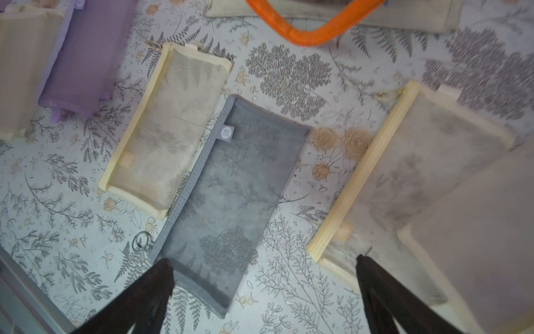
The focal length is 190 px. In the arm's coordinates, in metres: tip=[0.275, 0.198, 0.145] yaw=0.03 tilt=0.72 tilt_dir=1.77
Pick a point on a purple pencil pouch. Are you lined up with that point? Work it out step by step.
Purple pencil pouch: pixel (78, 85)
Where the gripper would land, going straight down: (281, 238)
Error right in the image ≈ -0.316 m
Error up in the image ≈ 0.209 m
Image right, in the arm's axes = (cos(yaw), sin(yaw)) = (cos(0.03), sin(0.03)) = (1.000, 0.030)
Image up, in the arm's axes = (-sin(yaw), cos(yaw)) = (-0.030, 1.000)
Move = error right × image right + error up × image up = -0.316 × (1.000, 0.030) + 0.209 × (-0.030, 1.000) = (-0.322, 0.200) m
Goal = tip + move = (0.275, 0.198) + (-0.322, 0.200) = (-0.047, 0.398) m
Length of the move = √((-0.322)² + 0.200²) = 0.379 m
Lined up (within 0.02 m)? 0.379 ≥ 0.02, so no
